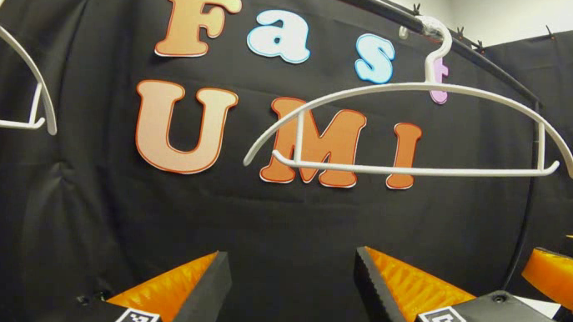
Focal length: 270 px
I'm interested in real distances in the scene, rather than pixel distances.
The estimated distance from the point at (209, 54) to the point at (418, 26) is 70 cm.
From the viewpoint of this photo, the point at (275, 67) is 84 cm away.
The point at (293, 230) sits 79 cm from the camera.
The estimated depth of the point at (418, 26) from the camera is 24 cm.
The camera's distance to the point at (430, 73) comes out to 24 cm.
